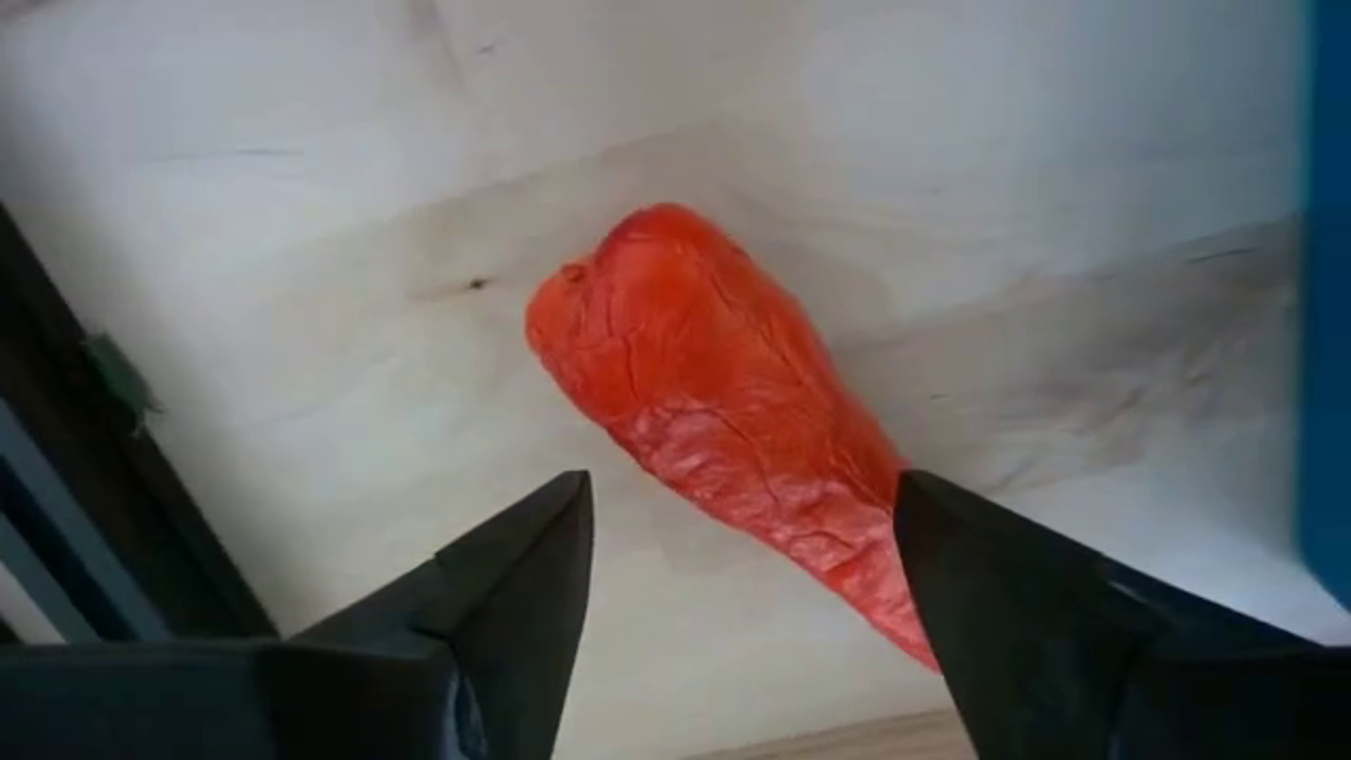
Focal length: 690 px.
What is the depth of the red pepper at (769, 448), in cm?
10.8
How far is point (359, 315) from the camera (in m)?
0.125
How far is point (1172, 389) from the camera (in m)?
0.134
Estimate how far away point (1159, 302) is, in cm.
12.7
